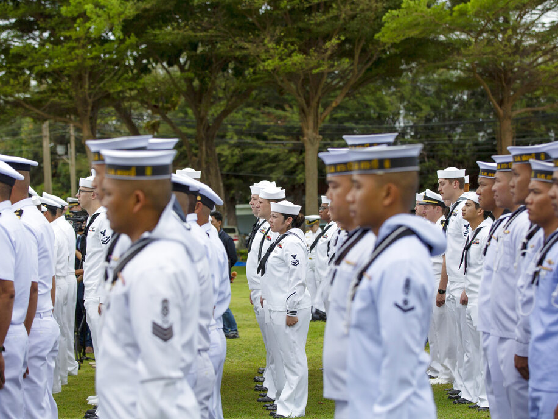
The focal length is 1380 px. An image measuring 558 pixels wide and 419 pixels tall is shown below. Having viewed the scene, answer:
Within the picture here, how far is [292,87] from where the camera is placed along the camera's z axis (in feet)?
169

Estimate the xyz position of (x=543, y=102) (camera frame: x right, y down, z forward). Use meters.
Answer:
(14.24, -5.79, 74.52)

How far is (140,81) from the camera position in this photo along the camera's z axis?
49921mm

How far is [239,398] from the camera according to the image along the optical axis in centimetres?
1761

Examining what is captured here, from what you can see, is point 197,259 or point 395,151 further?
point 197,259

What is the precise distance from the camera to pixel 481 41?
48.5m

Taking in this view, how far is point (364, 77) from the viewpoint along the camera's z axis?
5437 centimetres

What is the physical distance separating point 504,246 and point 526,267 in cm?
112

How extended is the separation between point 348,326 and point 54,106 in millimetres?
46091

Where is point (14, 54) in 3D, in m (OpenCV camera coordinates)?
(-9.18, -5.38, 48.09)

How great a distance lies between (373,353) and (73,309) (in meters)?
14.8

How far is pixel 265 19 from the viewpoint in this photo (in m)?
49.0

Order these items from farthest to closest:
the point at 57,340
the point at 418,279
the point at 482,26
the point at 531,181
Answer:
the point at 482,26, the point at 57,340, the point at 531,181, the point at 418,279

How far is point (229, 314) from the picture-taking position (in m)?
26.2

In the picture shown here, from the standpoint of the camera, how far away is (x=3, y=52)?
1908 inches

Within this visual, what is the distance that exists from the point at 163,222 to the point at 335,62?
43220 mm

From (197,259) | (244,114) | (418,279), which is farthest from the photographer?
(244,114)

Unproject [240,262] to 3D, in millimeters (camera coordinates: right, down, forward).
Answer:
(-1871, 2569, 67506)

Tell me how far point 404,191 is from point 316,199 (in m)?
46.6

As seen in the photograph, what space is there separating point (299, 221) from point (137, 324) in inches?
500

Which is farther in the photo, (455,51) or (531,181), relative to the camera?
(455,51)

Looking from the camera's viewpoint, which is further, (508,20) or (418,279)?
(508,20)

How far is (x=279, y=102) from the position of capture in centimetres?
7644
